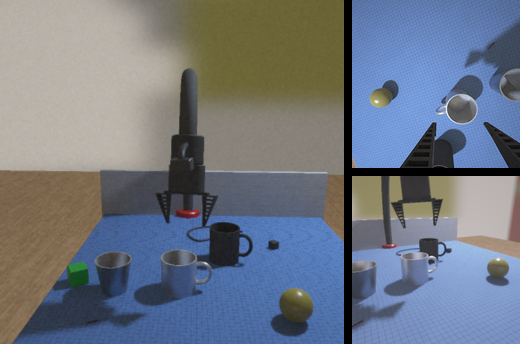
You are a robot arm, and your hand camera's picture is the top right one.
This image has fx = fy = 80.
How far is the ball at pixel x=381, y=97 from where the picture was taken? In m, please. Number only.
0.27
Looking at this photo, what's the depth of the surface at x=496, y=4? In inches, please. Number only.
10
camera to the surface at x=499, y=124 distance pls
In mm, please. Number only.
300
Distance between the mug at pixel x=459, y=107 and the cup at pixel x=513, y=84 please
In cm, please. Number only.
18
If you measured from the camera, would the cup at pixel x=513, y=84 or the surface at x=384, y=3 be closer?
cup at pixel x=513, y=84
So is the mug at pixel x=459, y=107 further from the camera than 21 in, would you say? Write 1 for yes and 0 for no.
0
